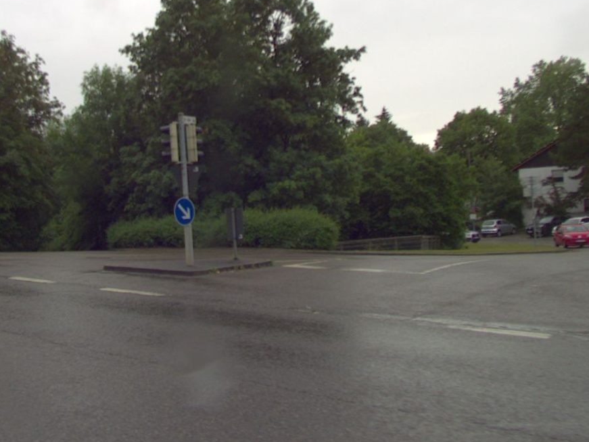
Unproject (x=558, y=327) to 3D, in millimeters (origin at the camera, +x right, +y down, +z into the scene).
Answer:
(3086, 1232, 8801)

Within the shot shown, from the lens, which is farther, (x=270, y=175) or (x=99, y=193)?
(x=99, y=193)

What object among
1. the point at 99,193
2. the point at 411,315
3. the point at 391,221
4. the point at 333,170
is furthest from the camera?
the point at 391,221

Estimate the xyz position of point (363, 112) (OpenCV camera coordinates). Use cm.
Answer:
(333, -531, 3470)

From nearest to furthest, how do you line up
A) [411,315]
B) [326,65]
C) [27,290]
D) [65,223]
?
1. [411,315]
2. [27,290]
3. [326,65]
4. [65,223]

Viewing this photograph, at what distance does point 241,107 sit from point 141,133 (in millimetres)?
5522

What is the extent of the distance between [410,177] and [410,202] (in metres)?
1.43

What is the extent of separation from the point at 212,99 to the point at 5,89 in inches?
403

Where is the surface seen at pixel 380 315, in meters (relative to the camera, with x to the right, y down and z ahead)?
(1.15, 1.27, 9.77)

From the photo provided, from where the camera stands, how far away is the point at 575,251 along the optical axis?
4528 centimetres

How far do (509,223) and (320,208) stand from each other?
45745mm

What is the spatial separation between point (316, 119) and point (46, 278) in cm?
1916

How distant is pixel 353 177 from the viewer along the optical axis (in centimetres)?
3221

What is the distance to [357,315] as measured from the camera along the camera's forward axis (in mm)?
9727

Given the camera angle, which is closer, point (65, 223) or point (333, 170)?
point (333, 170)

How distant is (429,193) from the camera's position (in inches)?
1666

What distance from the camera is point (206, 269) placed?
1446 cm

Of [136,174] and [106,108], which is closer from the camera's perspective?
[136,174]

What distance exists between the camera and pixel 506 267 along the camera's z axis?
1728cm

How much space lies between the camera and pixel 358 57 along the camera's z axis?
3512 centimetres

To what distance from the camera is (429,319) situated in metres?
9.54

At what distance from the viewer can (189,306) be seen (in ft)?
33.4

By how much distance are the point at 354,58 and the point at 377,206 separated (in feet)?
34.1
